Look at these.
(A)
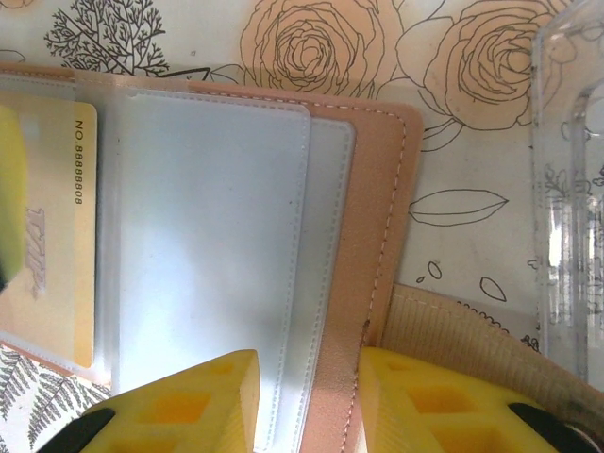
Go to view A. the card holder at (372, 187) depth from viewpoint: 0.086 m
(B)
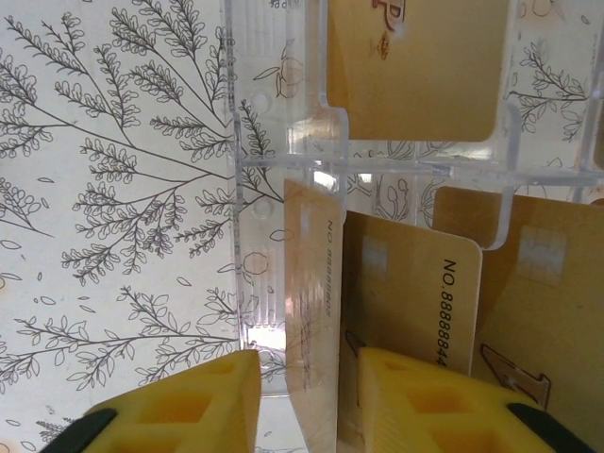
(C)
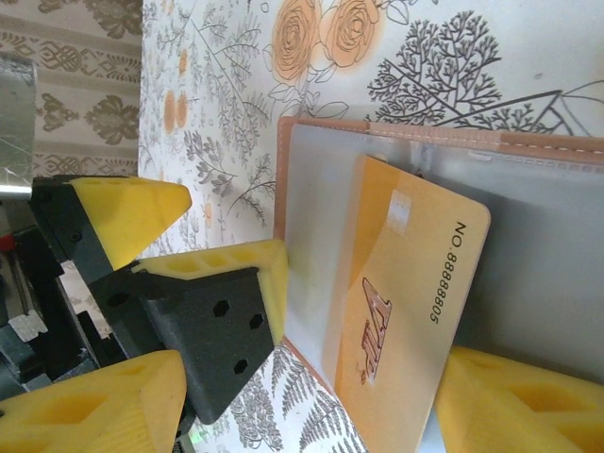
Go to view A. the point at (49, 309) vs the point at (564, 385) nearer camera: The point at (564, 385)
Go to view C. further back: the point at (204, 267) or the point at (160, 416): The point at (204, 267)
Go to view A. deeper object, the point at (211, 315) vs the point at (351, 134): The point at (211, 315)
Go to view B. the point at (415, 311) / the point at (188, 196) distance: 0.087 m
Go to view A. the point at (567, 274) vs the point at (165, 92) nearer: The point at (567, 274)
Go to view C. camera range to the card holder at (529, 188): 0.081 m
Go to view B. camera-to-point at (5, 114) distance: 0.119 m
